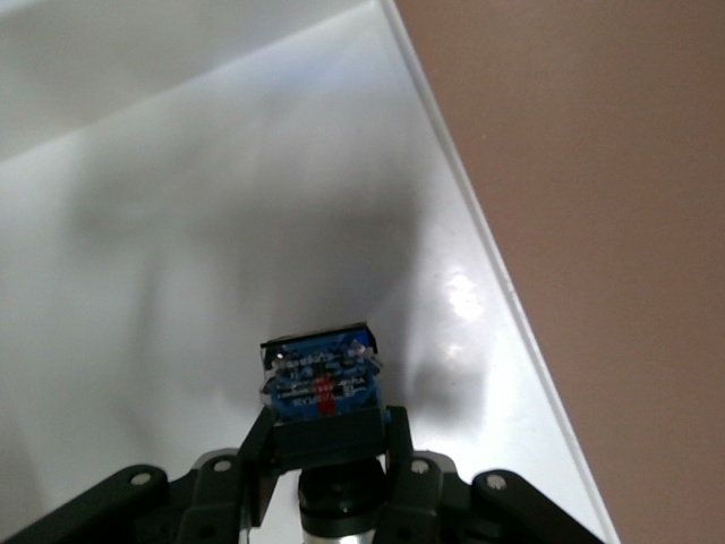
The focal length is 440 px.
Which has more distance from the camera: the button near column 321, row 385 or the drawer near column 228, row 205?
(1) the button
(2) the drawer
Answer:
2
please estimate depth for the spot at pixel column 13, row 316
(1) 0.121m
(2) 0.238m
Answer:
2
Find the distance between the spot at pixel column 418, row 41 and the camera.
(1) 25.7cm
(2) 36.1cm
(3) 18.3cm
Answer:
1
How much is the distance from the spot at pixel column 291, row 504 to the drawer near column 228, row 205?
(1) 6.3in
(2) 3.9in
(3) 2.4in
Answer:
1
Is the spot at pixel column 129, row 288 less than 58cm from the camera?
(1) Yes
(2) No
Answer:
1
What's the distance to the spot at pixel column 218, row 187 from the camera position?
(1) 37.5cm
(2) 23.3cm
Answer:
2
